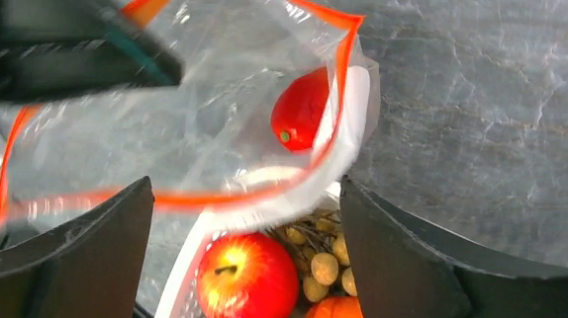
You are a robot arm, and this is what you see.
Compute the distance along the gripper's forward axis from the finger tips to the red apple.
About 2.7 cm.
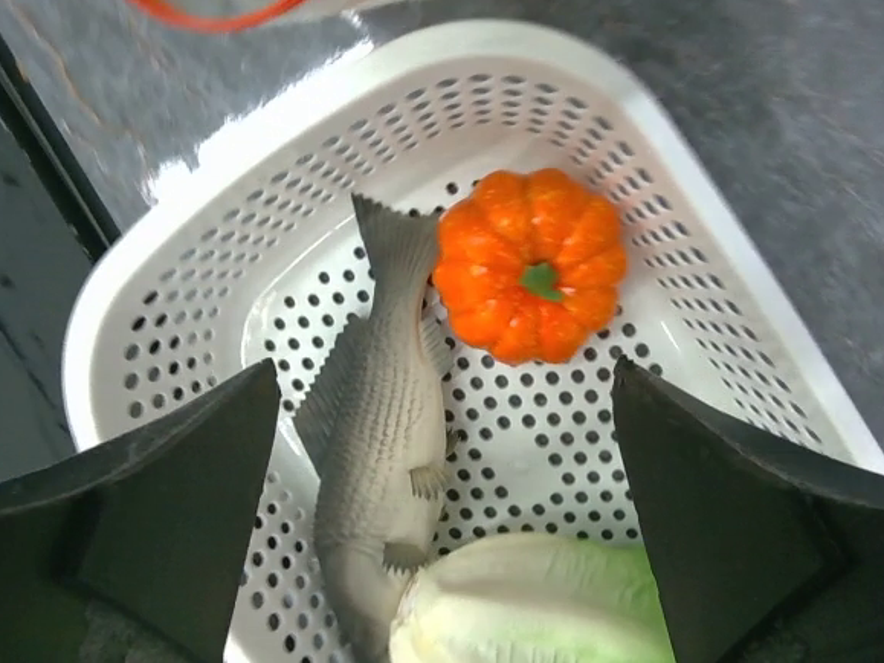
Compute the distance along the gripper's forward axis from the finger tips to the basket seen at x=243, y=272.
About 10.6 cm.
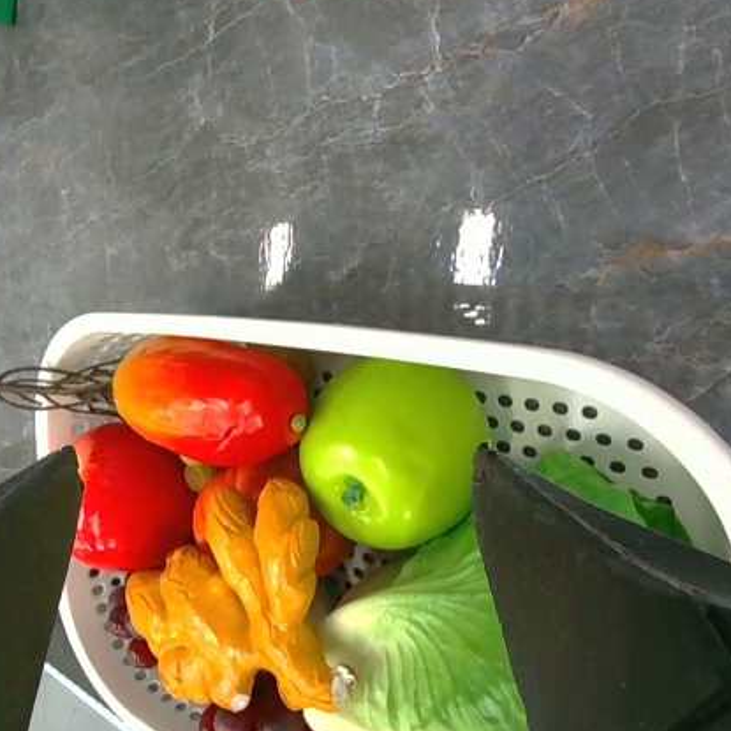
Compute the distance along the gripper's forward axis from the finger tips to the basket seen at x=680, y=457.
About 2.2 cm.
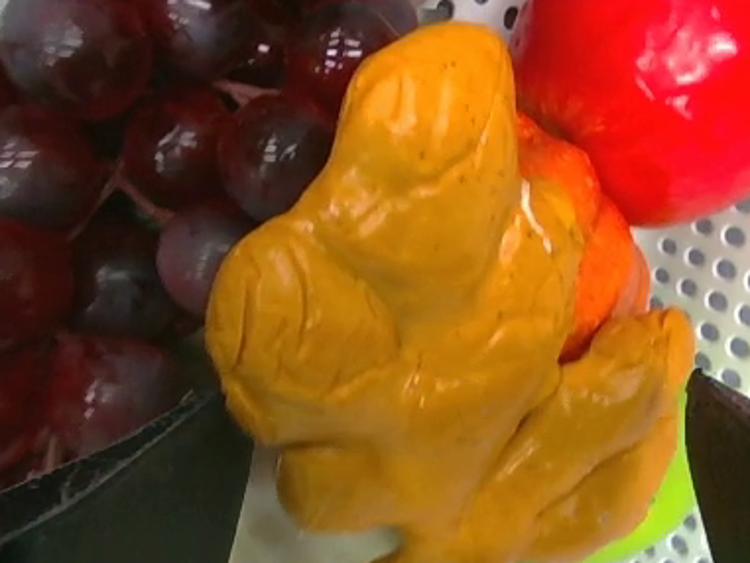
Compute the distance along the gripper's forward axis from the finger tips to the red apple seen at x=674, y=42.
About 7.0 cm.
